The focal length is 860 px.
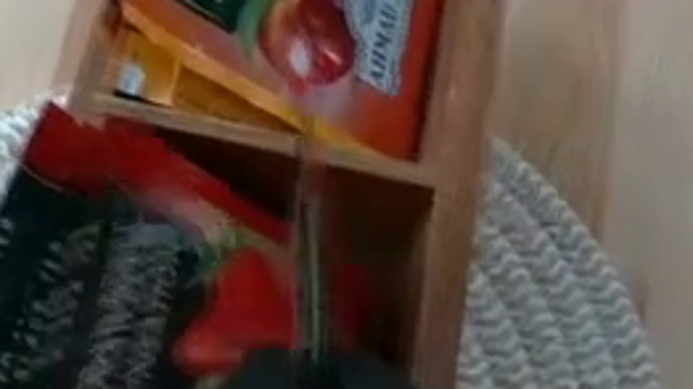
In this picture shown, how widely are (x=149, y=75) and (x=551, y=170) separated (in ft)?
0.390

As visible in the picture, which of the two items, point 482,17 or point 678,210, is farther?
point 678,210

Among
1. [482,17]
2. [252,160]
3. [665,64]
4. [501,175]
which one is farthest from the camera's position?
[665,64]

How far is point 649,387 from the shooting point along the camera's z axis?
8.11 inches

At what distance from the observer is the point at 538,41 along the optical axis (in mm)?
247

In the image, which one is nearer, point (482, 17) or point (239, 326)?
point (239, 326)

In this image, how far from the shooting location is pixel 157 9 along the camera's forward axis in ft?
0.509

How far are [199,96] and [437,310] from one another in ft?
0.192

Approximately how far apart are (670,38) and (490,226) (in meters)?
0.085

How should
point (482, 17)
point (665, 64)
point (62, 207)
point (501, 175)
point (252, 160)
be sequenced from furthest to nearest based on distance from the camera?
point (665, 64) → point (501, 175) → point (482, 17) → point (252, 160) → point (62, 207)

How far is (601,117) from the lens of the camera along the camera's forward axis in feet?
0.790

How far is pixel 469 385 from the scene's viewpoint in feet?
0.652

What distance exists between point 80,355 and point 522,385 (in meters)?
0.112

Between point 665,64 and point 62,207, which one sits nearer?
point 62,207

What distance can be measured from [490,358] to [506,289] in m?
0.018

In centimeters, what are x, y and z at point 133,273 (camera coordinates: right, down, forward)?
(-3.4, 1.3, 13.4)

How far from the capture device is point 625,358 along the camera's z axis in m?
0.208

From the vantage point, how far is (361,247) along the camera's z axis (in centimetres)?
17.2

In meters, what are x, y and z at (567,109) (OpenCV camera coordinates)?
(0.058, -0.022, 0.240)

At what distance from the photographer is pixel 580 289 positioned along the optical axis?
0.213 metres

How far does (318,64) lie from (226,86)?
2.2cm

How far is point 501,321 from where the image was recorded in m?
0.206

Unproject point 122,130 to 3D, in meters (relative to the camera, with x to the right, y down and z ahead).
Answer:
(-0.039, -0.011, 0.146)
